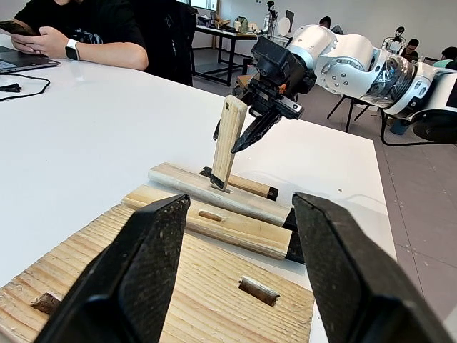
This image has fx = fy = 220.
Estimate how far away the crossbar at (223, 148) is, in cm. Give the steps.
True size ~ 11.9 cm
Opposite edges: (214, 186), (237, 98)
Size in pixels = sqrt((237 - 214)**2 + (186 - 98)**2) = 91 px
Depth = focal length * true size / size in pixels = 220 * 11.9 / 91 = 28.8 cm
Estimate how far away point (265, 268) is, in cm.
24.1
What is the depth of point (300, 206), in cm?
8.9
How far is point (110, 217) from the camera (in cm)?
23.6
